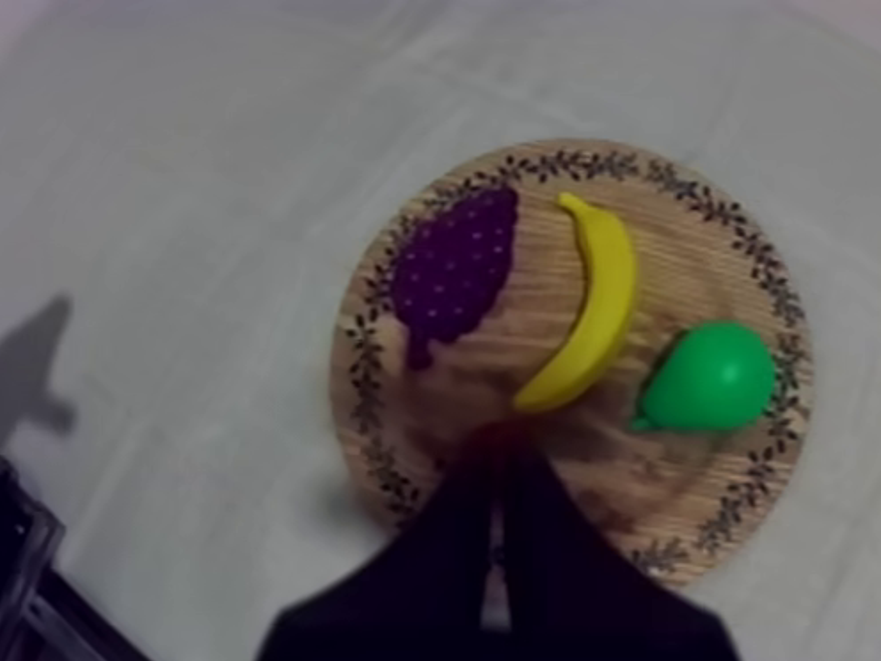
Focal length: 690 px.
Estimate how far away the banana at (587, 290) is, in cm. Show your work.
Real size ≈ 12.6 cm
Opposite edges: (562, 405), (605, 210)
Size in pixels = sqrt((605 - 562)^2 + (405 - 210)^2) = 200 px
Distance from the camera = focal length * real size / size in pixels = 690 * 12.6 / 200 = 43.5 cm
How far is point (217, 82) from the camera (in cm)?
50.4
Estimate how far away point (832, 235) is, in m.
0.456
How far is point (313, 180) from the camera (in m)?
0.475
